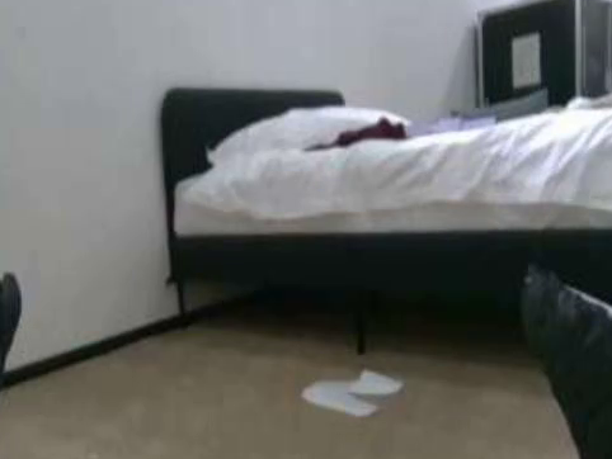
1. Is the camera closer to the point at column 466, row 222 than to the point at column 146, row 138?
A: Yes B: No
A: Yes
2. Which is farther from the spot the photo was taken from, the point at column 184, row 408 or the point at column 244, row 358?
A: the point at column 184, row 408 B: the point at column 244, row 358
B: the point at column 244, row 358
3. What's the camera's distance to the point at column 481, row 51?
A: 24.00 m B: 5.38 m C: 11.37 m
B: 5.38 m
4. Does the point at column 387, row 287 lie farther from the camera than the point at column 488, row 95?
A: No B: Yes
A: No
5. Please compute the straight-line distance between the point at column 184, row 408 and the point at column 488, row 95.
A: 4.13 m B: 8.53 m
A: 4.13 m
6. How far is it from the point at column 466, row 222 over to the point at column 146, row 138?
A: 0.34 m B: 1.45 m C: 0.70 m D: 2.99 m
B: 1.45 m
